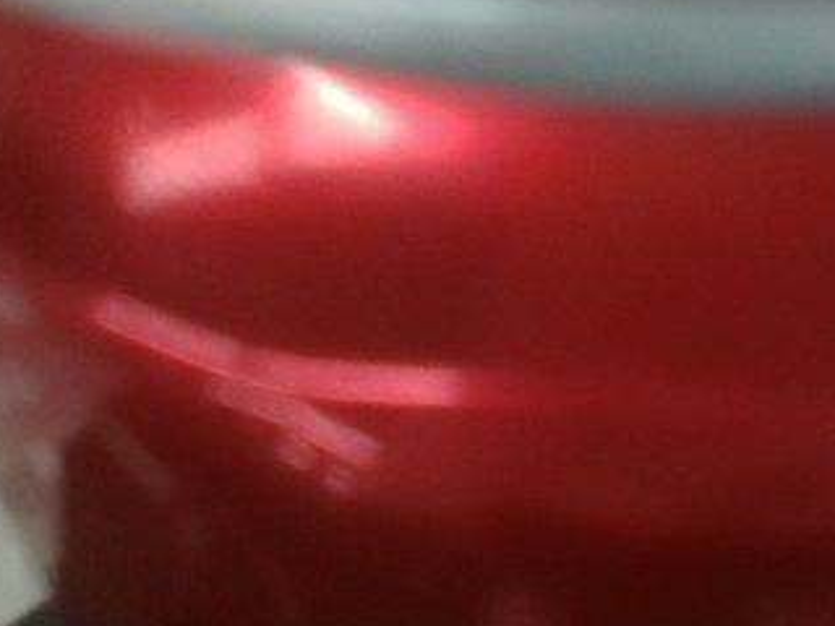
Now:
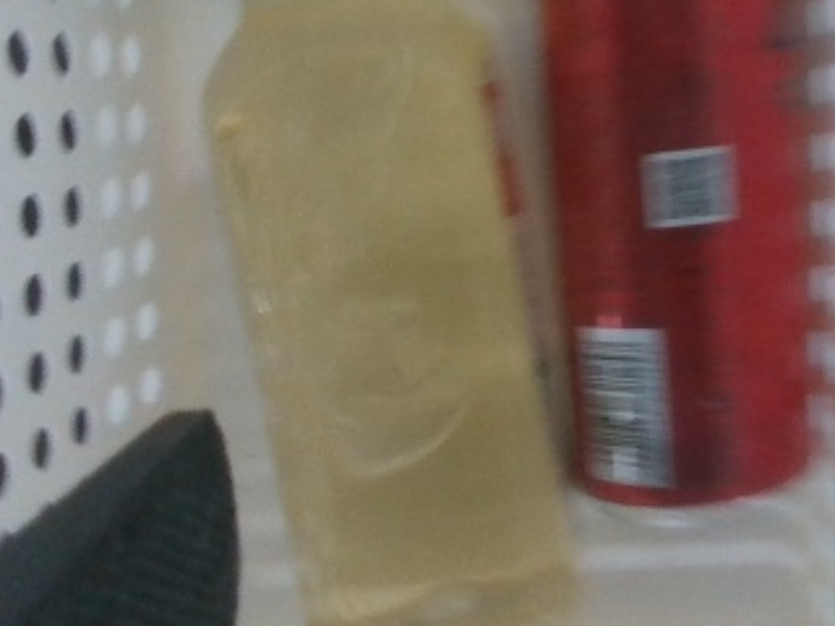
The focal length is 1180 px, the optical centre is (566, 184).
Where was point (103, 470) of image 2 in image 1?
on the gripper
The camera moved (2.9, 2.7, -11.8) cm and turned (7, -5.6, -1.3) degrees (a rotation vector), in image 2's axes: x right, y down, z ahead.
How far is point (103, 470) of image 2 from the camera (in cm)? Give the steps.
In image 1: it moves with the camera, so can't triangulate
Estimated depth ≈ 10.2 cm
